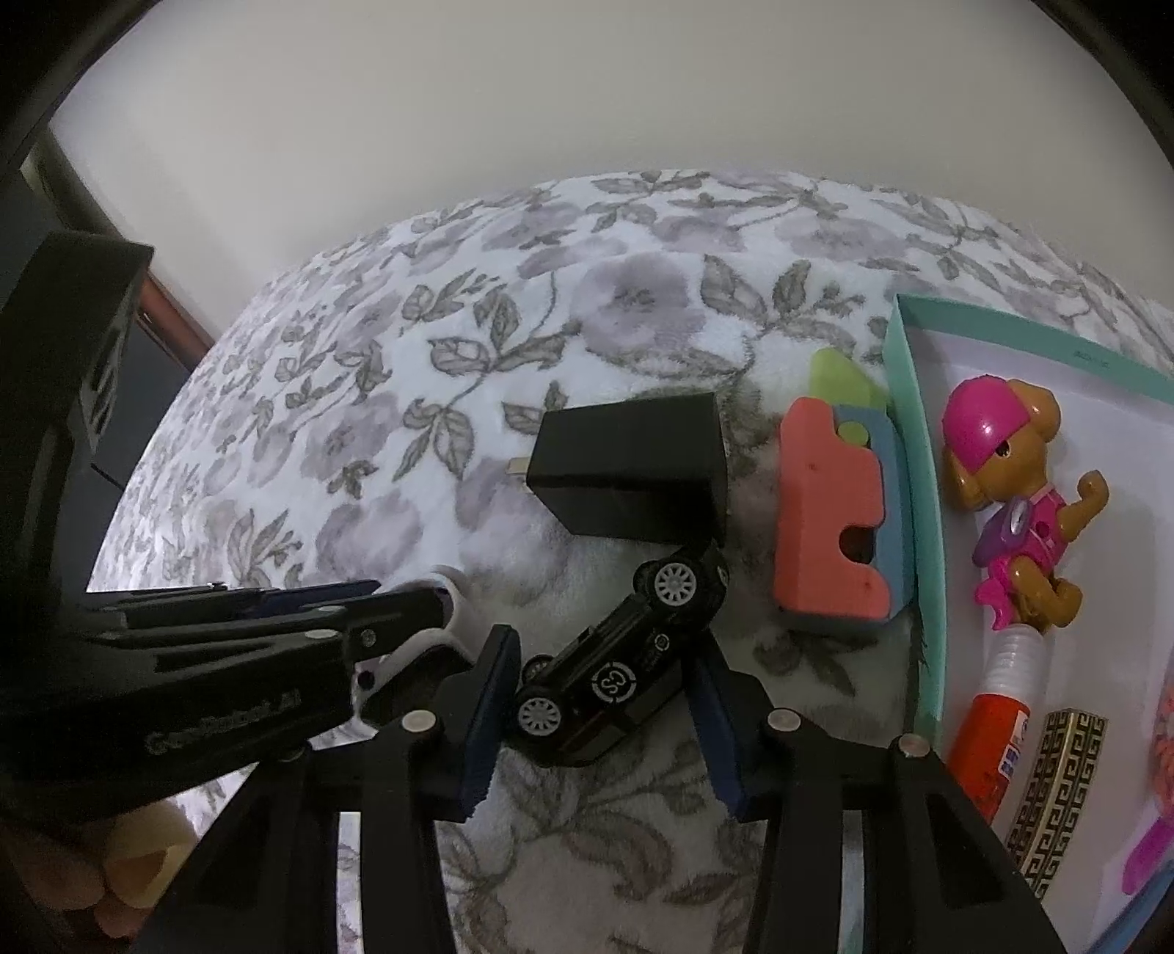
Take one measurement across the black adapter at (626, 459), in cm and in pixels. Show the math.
Actual size ≈ 4.2 cm
Opposite edges: (625, 538), (627, 400)
Size in the image = √((627 − 625)² + (538 − 400)²) = 138 px
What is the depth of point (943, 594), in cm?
8.3
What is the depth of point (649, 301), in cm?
19.7
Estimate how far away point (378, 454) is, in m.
0.21
